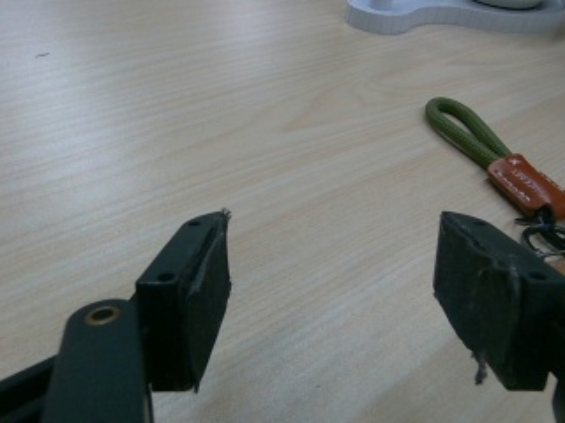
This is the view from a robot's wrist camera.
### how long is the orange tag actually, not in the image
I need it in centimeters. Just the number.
4.1

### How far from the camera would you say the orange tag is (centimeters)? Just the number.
17.8

